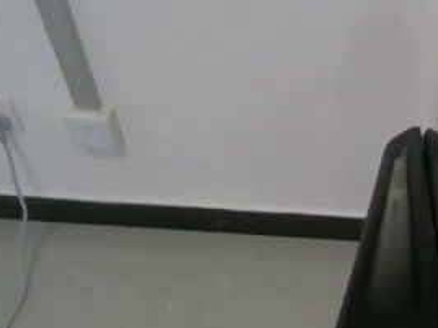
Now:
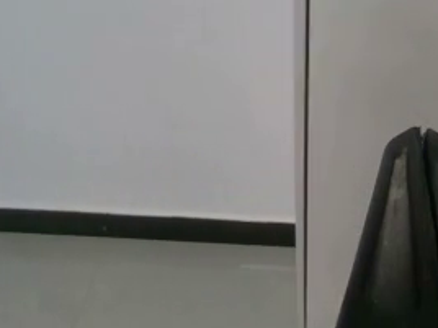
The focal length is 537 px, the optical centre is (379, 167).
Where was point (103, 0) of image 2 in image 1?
[269, 5]
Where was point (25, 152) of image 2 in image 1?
[161, 150]
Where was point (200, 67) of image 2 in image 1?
[347, 69]
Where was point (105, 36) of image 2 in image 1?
[263, 39]
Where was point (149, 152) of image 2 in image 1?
[280, 150]
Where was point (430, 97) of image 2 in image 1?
out of view
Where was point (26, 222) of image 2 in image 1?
[148, 217]
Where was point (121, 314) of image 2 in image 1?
[246, 306]
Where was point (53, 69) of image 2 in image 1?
[206, 70]
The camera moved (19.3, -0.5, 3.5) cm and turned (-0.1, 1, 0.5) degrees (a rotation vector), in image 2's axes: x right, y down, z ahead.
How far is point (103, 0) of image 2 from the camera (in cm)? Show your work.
Match in image 1: (269, 5)
Lens distortion: small
Without the rotation = (269, 5) rotated by (0.1, -1, -0.5) degrees = (258, 4)
Parallax in x = 258 - 103 = 155 px
Pixels from centre = 258 - 379 = -121 px
Depth = (focal length * move right - pixels from centre * move ahead) / parallax = (537 * 19.3 - (-121) * 3.5) / 155 = (10364.1 - (-423.5)) / 155 = 10787.6 / 155 = 69.6 cm
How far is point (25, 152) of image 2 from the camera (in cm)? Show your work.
Match in image 1: (161, 150)
Lens distortion: small
Without the rotation = (161, 150) rotated by (0.1, -1, -0.5) degrees = (150, 151)
Parallax in x = 150 - 25 = 125 px
Pixels from centre = 150 - 379 = -229 px
Depth = (focal length * move right - pixels from centre * move ahead) / parallax = (537 * 19.3 - (-229) * 3.5) / 125 = (10364.1 - (-801.5)) / 125 = 11165.6 / 125 = 89.3 cm
